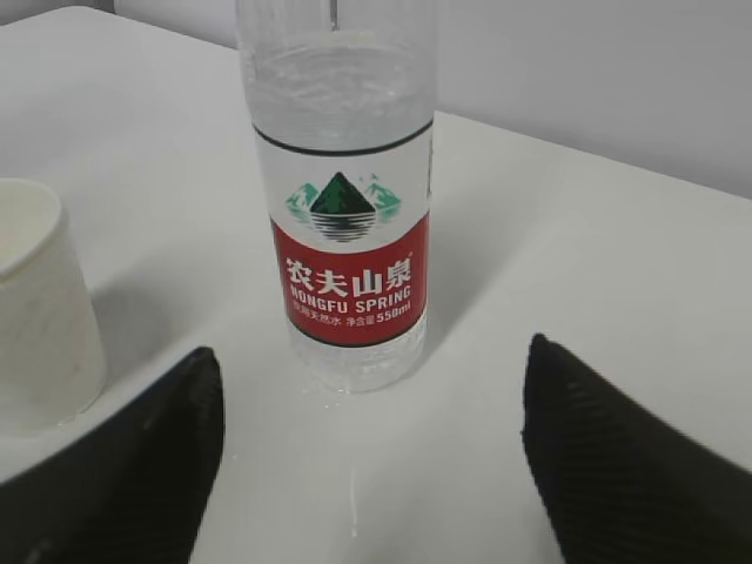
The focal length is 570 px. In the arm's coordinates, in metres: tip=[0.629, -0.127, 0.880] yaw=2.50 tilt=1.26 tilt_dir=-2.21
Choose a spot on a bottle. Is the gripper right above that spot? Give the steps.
Bottle: at (341, 71)
Where the gripper would land: below the picture
Error right in the picture ~ -0.008 m
Error up in the picture ~ 0.091 m
Picture right, in the arm's axes = (cos(yaw), sin(yaw)) = (cos(2.50), sin(2.50)) = (-0.801, 0.598)
Picture up, in the arm's axes = (-sin(yaw), cos(yaw)) = (-0.598, -0.801)
Move = error right * picture right + error up * picture up = -0.008 * (-0.801, 0.598) + 0.091 * (-0.598, -0.801) = (-0.048, -0.078) m
Goal = tip + move = (0.629, -0.127) + (-0.048, -0.078) = (0.581, -0.205) m
Length of the move = sqrt((-0.048)**2 + (-0.078)**2) = 0.092 m
Lined up (within 0.02 m)? 0.092 >= 0.02, so no
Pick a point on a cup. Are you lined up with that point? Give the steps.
Cup: at (51, 343)
Where the gripper would land: below the picture
Error right in the picture ~ -0.122 m
Error up in the picture ~ 0.077 m
Picture right, in the arm's axes = (cos(yaw), sin(yaw)) = (cos(2.50), sin(2.50)) = (-0.801, 0.598)
Picture up, in the arm's axes = (-sin(yaw), cos(yaw)) = (-0.598, -0.801)
Move = error right * picture right + error up * picture up = -0.122 * (-0.801, 0.598) + 0.077 * (-0.598, -0.801) = (0.052, -0.135) m
Goal = tip + move = (0.629, -0.127) + (0.052, -0.135) = (0.681, -0.262) m
Length of the move = sqrt(0.052**2 + (-0.135)**2) = 0.145 m
Lined up (within 0.02 m)? 0.145 >= 0.02, so no
